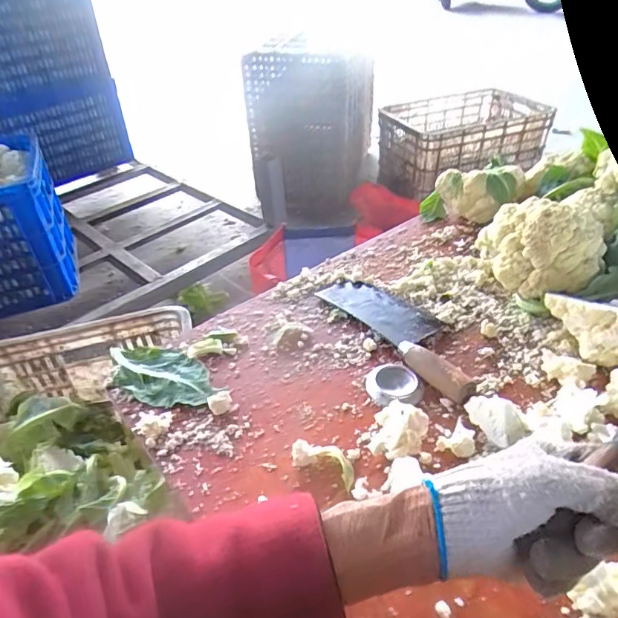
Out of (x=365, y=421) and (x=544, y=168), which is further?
(x=544, y=168)

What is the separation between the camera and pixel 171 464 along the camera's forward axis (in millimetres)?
463

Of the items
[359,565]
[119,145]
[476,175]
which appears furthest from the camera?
[119,145]

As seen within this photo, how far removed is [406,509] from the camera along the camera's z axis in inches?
11.66

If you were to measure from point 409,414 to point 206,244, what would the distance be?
3.883ft

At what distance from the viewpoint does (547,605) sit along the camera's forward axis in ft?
1.15

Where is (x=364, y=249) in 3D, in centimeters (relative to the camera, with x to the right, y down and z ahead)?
(8.8, -9.5, 75.8)

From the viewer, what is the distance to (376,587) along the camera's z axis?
0.29 m

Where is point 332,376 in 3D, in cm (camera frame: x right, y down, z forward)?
(2.7, 7.7, 54.4)

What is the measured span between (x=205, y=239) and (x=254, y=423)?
112.8cm

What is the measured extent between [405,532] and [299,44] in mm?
1559

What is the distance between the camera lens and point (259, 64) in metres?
1.38

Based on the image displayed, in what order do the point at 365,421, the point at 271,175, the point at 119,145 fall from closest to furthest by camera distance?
the point at 365,421 → the point at 271,175 → the point at 119,145

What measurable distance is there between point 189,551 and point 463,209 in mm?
673

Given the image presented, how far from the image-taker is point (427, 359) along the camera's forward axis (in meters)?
0.53

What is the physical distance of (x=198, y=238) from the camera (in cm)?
152.2

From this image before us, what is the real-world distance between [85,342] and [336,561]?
0.62 m

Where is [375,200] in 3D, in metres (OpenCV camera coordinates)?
(0.175, -0.284, 1.252)

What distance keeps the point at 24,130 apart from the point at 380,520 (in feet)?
5.68

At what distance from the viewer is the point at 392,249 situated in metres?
0.76

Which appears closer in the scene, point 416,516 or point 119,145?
point 416,516

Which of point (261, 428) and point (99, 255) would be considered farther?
point (99, 255)

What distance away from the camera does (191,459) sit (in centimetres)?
46.7
